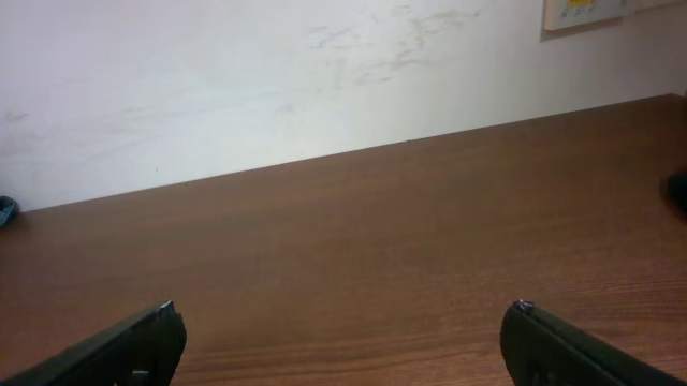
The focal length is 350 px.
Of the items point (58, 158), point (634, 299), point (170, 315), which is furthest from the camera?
point (58, 158)

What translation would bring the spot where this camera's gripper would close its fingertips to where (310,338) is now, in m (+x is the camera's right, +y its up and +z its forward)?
(-0.025, -0.091, 0.203)

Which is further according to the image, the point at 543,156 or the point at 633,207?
the point at 543,156

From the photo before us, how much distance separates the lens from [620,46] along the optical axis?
0.547 metres

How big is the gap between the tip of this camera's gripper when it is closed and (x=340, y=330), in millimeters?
221

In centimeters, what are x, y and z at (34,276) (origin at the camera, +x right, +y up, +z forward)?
(-41.7, -11.5, 47.0)

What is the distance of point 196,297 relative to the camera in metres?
0.371

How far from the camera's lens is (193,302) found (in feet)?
1.199

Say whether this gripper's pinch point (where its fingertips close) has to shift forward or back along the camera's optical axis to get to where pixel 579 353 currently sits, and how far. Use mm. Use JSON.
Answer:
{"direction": "back", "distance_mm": 29}

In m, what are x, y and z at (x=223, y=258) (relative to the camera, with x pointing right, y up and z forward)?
(-0.141, -0.082, 0.421)

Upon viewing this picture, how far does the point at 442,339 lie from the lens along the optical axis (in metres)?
0.274

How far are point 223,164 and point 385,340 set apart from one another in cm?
46.5

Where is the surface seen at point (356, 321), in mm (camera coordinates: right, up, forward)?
(14, -114, 305)

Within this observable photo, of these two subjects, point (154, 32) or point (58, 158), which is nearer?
point (154, 32)

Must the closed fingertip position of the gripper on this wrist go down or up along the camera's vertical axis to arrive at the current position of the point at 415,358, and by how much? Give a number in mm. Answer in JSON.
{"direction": "down", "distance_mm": 93}

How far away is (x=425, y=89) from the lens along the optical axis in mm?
575

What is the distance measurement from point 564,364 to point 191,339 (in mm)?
329

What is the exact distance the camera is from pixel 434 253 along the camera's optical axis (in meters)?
0.361

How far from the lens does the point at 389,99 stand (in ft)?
1.911

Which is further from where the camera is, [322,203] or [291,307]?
[322,203]

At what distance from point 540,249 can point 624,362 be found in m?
0.314

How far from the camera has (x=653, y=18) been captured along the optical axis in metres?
0.528

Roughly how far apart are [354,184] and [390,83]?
18.5 centimetres

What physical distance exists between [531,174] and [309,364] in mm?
366

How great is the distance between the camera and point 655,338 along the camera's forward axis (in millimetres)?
244

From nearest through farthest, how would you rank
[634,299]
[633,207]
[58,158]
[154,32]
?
[634,299] → [633,207] → [154,32] → [58,158]

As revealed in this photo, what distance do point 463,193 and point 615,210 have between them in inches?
6.20
